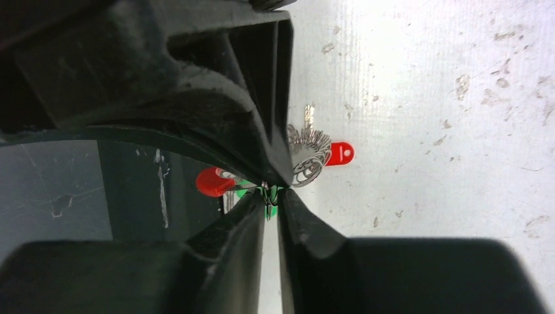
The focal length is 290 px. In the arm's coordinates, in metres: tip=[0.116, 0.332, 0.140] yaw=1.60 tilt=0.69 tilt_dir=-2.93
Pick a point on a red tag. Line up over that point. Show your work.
Red tag: at (341, 157)
Spot straight below the gripper: (269, 191)
Gap right in the image ≈ 0.049 m
Gap up in the image ≈ -0.005 m (as if seen from straight overhead; perspective puts the point's pixel above the landing spot)
Image right, in the arm's axes = (cos(yaw), sin(yaw)) = (cos(1.60), sin(1.60)) = (-0.029, 1.000)
Image up, in the arm's axes = (-sin(yaw), cos(yaw)) = (-1.000, -0.029)
Move = gap right × image right + gap up × image up = 0.049 × (-0.029, 1.000) + (-0.005) × (-1.000, -0.029) = (0.004, 0.049) m
New position = tip + move = (0.116, 0.332) + (0.004, 0.049) = (0.120, 0.381) m
Length of the move = √(0.004² + 0.049²) = 0.049 m
Lined up already (within 0.02 m)? 0.049 ≥ 0.02, so no
